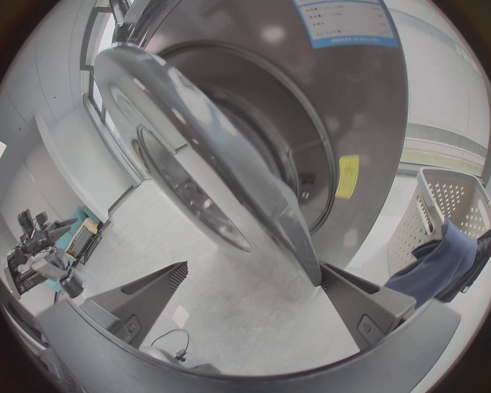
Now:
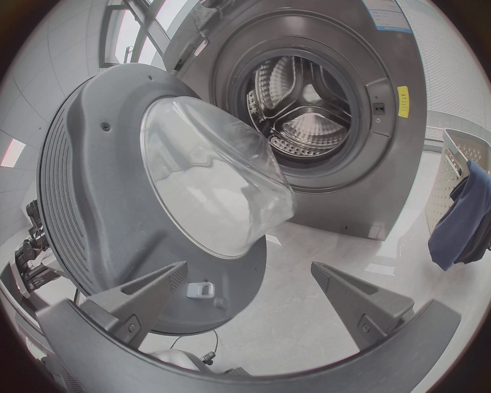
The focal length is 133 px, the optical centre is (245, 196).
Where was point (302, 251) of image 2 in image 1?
[249, 287]
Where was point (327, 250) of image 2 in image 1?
[273, 288]
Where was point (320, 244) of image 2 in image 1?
[267, 281]
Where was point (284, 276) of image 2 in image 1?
[231, 310]
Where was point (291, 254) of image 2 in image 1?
[239, 288]
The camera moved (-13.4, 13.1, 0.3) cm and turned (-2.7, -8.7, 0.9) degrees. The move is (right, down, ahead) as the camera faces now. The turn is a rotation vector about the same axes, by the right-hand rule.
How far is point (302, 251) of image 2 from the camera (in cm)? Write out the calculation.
Match in image 1: (249, 287)
Lens distortion: too large to triangulate
Depth by eye ~ 50.1 cm
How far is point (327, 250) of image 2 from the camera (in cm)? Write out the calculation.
Match in image 1: (273, 288)
Lens distortion: too large to triangulate
Depth by eye ~ 45.2 cm
